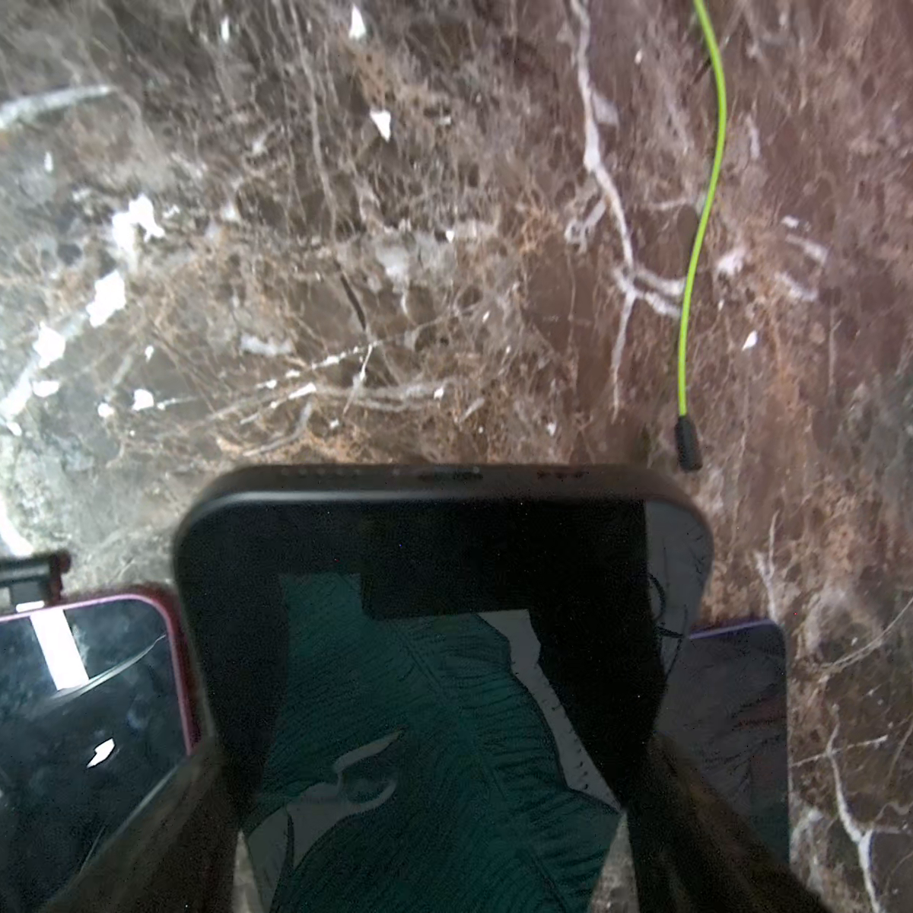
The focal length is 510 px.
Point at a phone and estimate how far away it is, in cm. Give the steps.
Location: (441, 622)
Opposite edges: (204, 690), (665, 685)
Span in the image = √((665 - 204)² + (690 - 685)²) = 461 px
True span ≈ 6.6 cm
Depth = focal length × true span / span in the image = 510 × 6.6 / 461 = 7.3 cm
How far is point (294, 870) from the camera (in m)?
0.09
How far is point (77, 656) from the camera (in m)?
0.15
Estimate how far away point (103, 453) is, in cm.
15.1
